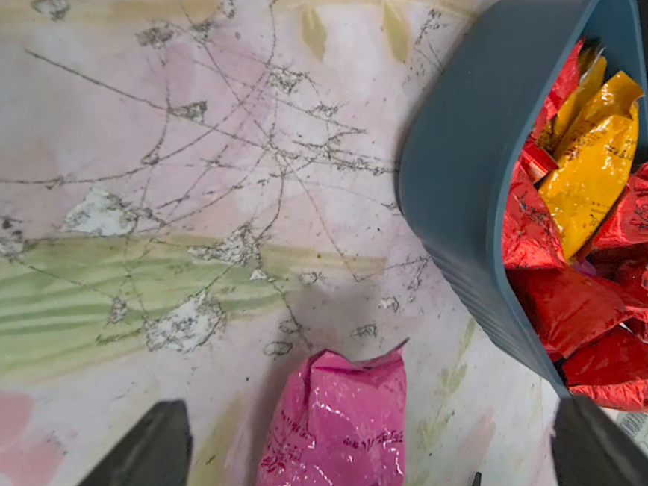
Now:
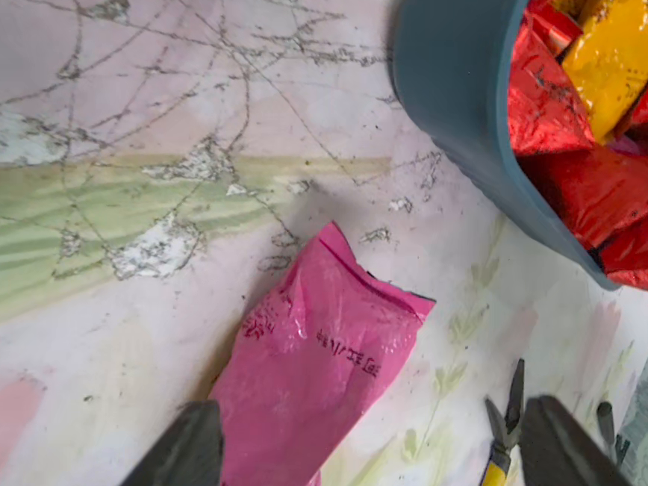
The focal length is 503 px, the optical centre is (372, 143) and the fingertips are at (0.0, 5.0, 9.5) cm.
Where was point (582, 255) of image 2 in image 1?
[547, 367]
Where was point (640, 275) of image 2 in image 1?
[598, 391]
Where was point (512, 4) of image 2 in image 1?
[512, 144]
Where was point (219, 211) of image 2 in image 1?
[242, 294]
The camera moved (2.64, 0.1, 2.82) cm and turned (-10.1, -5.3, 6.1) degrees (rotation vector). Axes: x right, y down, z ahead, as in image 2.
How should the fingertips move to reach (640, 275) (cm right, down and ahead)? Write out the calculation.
Same point in image 1: (598, 391)
Lens distortion: small
With the camera's turn undone = (598, 391) rotated by (10.1, 5.3, -6.1) degrees = (660, 271)
Shift in x = 660 - 640 = 20 px
Pixels from centre = 660 - 372 = 288 px
Depth = (focal length · move right - pixels from centre · move ahead) / shift = (503 · 2.64 - 288 · 2.82) / 20 = (1327.92 - 812.16) / 20 = 515.76 / 20 = 25.8 cm
Right of the camera ≈ 13.7 cm
Down from the camera ≈ 6.4 cm
From the fingertips = (right, down, depth) - fingertips = (13.7, 6.4, 25.8) - (0.0, 5.0, 9.5) = (13.7, 1.4, 16.3) cm
Would the fingertips close on that exact spot? no
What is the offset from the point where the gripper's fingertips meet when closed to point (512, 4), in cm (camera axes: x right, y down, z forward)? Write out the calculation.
Same point in image 1: (512, 144)
Lens distortion: small
With the camera's turn undone = (512, 144) rotated by (10.1, 5.3, -6.1) degrees = (561, 35)
Shift in x = 561 - 512 = 49 px
Pixels from centre = 561 - 372 = 189 px
Depth = (focal length · move right - pixels from centre · move ahead) / shift = (503 · 2.64 - 189 · 2.82) / 49 = (1327.92 - 532.98) / 49 = 794.94 / 49 = 16.2 cm
Right of the camera ≈ 4.6 cm
Down from the camera ≈ -4.2 cm
From the fingertips = (right, down, depth) - fingertips = (4.6, -4.2, 16.2) - (0.0, 5.0, 9.5) = (4.6, -9.2, 6.7) cm
Would the fingertips close on that exact spot? no
